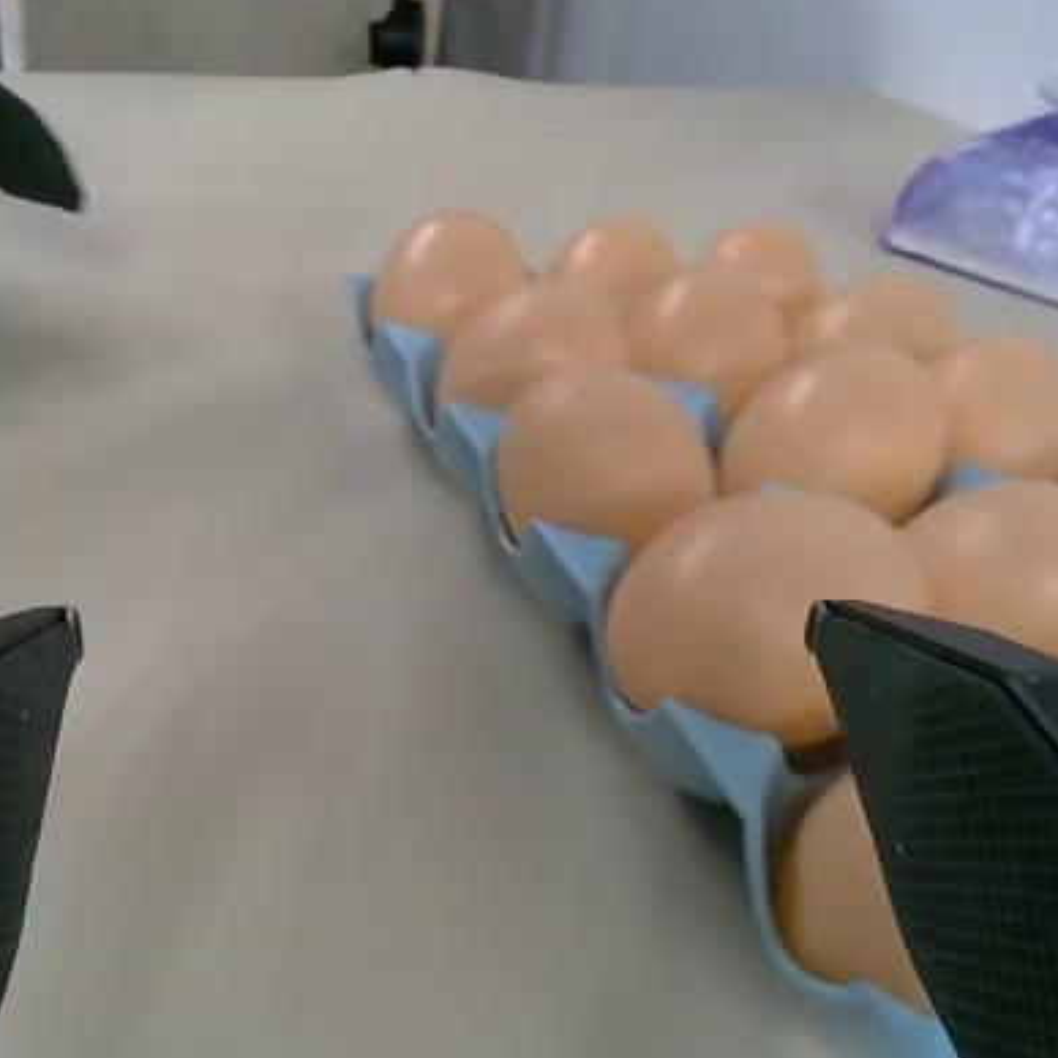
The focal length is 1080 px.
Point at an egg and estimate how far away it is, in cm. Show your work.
Pixel: (852, 421)
Opposite edges: (742, 409), (946, 443)
Apparent span = sqrt((946 - 742)^2 + (443 - 409)^2) = 207 px
Physical span ≈ 4.2 cm
Depth = focal length * physical span / apparent span = 1080 * 4.2 / 207 = 21.9 cm
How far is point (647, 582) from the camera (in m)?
0.179
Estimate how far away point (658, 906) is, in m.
0.170
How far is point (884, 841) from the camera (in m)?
0.091
